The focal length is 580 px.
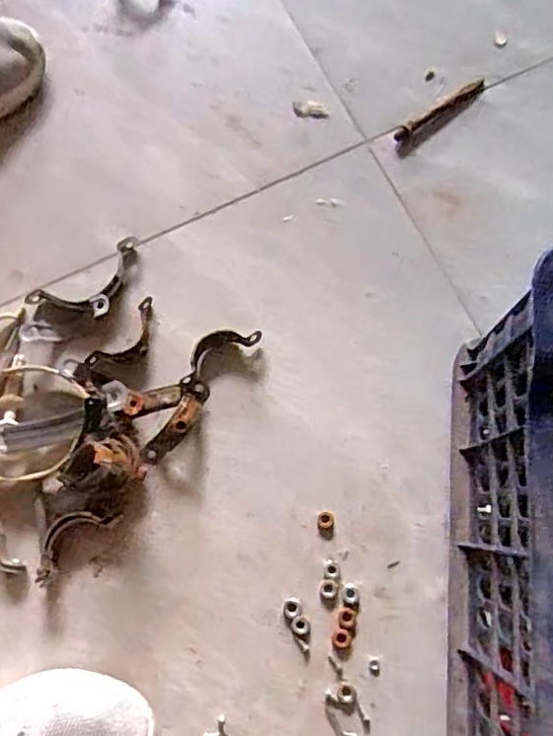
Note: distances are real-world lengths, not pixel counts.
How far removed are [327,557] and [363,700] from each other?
108 mm

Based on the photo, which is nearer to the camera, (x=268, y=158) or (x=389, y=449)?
(x=389, y=449)

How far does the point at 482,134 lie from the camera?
23.51 inches

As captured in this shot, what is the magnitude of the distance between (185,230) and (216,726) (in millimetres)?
420

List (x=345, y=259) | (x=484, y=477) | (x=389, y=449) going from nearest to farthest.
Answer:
1. (x=484, y=477)
2. (x=389, y=449)
3. (x=345, y=259)

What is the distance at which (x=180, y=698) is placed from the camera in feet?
1.447

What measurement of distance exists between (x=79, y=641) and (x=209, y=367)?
0.246m

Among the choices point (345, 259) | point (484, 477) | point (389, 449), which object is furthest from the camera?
point (345, 259)

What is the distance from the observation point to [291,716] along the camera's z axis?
1.443 feet

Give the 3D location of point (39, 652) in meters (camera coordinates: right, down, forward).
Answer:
(-0.188, 0.227, 0.445)

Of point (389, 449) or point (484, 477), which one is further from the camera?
point (389, 449)

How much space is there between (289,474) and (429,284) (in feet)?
0.719

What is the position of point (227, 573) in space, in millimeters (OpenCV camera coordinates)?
(-40, 169, 466)

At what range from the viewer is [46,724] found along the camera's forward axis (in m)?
0.390

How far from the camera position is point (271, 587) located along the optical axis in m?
0.462

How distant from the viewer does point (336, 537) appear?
47.5cm

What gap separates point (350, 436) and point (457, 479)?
94 millimetres

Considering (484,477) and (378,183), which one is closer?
(484,477)

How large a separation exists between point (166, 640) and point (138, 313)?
27.6cm

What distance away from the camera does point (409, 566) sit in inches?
18.54

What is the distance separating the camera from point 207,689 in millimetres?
443

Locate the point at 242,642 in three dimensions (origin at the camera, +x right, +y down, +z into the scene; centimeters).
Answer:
(-2.7, 21.8, 45.0)

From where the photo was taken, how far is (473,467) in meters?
0.466
